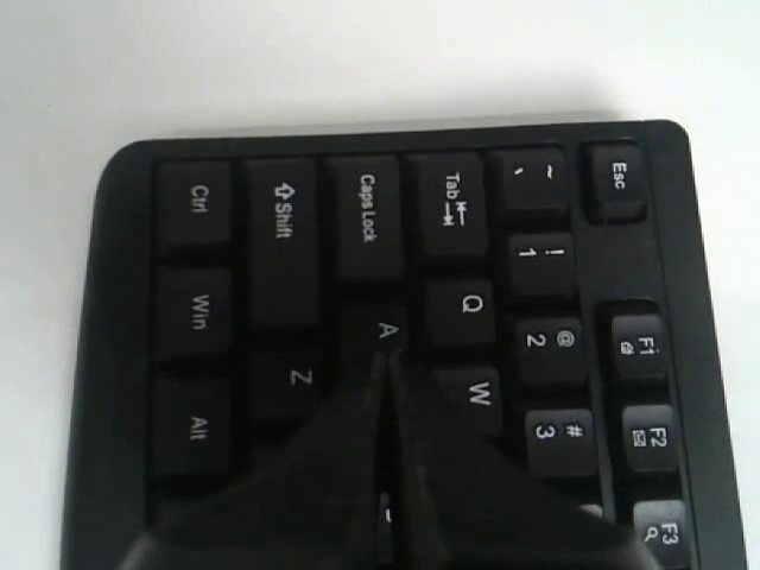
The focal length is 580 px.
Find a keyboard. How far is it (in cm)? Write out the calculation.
Pixel: (526, 260)
Edges: (80, 345), (715, 345)
Size in the image = 715 - 80 = 635 px
True size ≈ 13.9 cm
Depth = focal length × true size / size in the image = 580 × 13.9 / 635 = 12.7 cm
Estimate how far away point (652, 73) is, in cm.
15.8
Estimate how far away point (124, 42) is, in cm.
15.2
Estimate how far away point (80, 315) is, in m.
0.14
